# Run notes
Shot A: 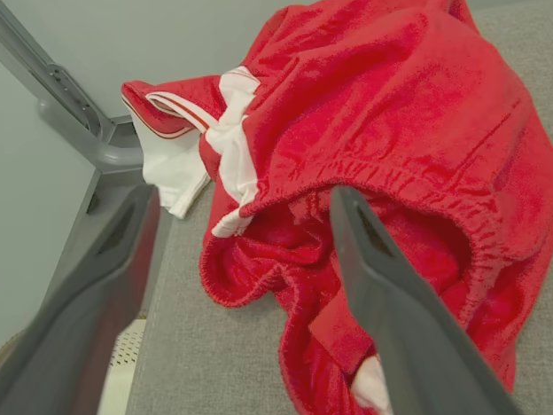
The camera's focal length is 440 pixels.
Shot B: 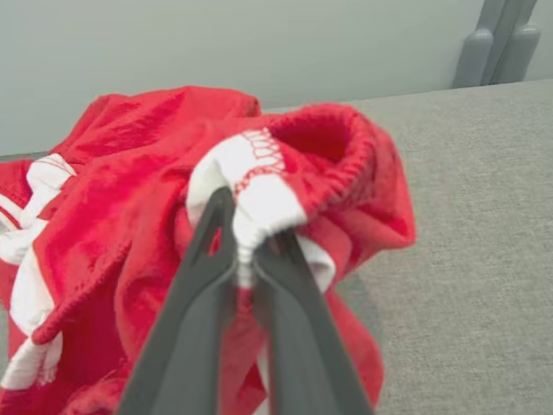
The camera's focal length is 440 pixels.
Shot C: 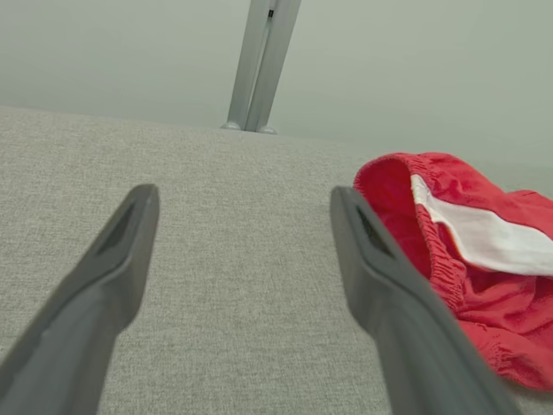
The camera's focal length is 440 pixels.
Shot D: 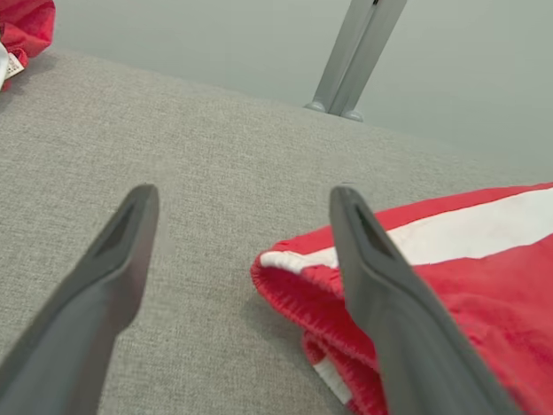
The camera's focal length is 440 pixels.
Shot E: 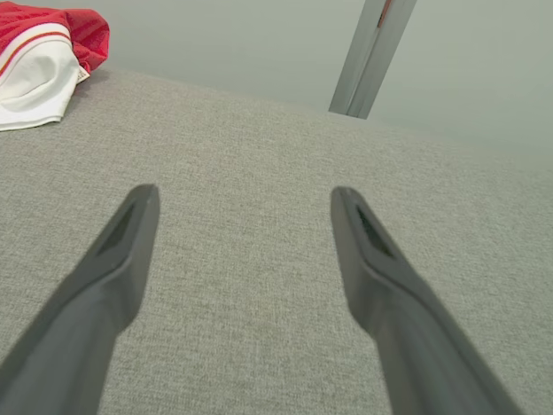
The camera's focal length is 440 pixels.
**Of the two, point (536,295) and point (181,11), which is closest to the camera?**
Point (536,295) is closest.

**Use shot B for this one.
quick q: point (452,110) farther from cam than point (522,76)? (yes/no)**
No.

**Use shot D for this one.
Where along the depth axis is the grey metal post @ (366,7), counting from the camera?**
It's roughly 63.2 cm from the lens.

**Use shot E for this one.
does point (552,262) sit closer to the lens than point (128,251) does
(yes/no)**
No.

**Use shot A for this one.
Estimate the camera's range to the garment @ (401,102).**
I'd say 20.2 cm.

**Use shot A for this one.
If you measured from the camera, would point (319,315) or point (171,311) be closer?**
Point (319,315), it seems.

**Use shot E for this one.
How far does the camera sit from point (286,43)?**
Approximately 71.9 cm.

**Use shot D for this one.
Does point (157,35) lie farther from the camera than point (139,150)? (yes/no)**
Yes.

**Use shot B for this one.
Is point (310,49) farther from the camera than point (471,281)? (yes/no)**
Yes.

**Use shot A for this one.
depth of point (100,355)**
7.0 cm.

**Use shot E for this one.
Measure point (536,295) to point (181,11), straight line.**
Straight line: 63.0 cm.

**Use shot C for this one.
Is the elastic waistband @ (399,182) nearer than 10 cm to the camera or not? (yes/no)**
No.

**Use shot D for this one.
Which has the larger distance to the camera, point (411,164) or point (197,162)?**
Looks like point (411,164).

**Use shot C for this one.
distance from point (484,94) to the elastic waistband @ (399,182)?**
Roughly 65.5 cm in a straight line.

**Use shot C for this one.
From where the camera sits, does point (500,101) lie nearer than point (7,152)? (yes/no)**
No.

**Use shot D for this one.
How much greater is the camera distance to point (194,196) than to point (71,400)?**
Close to 20.0 cm.

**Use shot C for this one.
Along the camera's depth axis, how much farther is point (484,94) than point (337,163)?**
The gap is 41.1 cm.

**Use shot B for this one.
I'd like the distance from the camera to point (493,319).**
About 25.2 cm.

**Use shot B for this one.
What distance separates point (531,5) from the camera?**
I'd say 60.4 cm.

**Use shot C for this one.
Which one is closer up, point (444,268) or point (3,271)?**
Going with point (3,271).

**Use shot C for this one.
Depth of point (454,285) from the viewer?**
Somewhere near 25.4 cm.

